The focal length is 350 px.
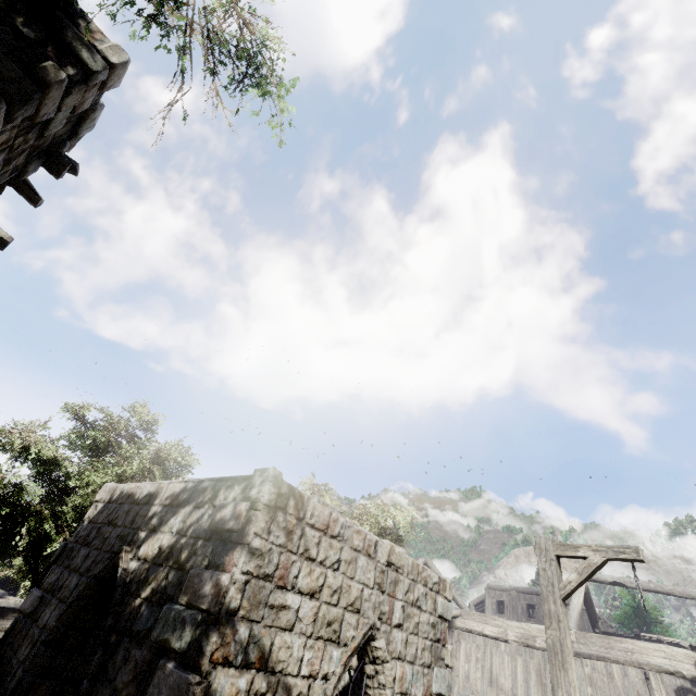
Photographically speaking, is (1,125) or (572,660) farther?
(572,660)

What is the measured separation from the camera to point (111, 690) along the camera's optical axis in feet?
13.6

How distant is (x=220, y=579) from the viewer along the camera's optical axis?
416 cm

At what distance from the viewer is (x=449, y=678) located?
703 centimetres

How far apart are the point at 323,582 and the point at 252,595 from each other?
1.30 m

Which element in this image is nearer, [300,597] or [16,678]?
[300,597]

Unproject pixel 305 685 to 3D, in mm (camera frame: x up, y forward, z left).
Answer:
(-4370, 4504, 556)

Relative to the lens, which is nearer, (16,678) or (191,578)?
(191,578)

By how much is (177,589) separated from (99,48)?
7.05 metres

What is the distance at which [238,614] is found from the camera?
4.06 m

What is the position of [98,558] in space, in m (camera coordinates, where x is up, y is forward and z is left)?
(-3.80, 6.29, 4.51)

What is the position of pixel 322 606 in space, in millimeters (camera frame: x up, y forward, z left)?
(-3743, 5043, 370)

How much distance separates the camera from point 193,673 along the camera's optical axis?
3631 millimetres

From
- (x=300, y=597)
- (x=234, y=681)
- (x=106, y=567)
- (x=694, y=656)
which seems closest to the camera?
(x=234, y=681)

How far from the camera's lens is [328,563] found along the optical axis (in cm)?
534

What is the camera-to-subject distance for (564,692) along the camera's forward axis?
4.98 meters

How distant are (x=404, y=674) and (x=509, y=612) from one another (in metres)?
29.1

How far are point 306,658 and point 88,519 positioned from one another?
593 centimetres

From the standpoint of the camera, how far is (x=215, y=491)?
545 cm

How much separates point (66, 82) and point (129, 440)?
11.9 m

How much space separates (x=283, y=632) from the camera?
14.6 ft

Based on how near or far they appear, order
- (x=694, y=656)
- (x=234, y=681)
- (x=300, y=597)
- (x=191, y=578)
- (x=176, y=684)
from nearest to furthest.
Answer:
(x=176, y=684) < (x=234, y=681) < (x=191, y=578) < (x=300, y=597) < (x=694, y=656)

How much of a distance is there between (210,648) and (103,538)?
4.31 meters
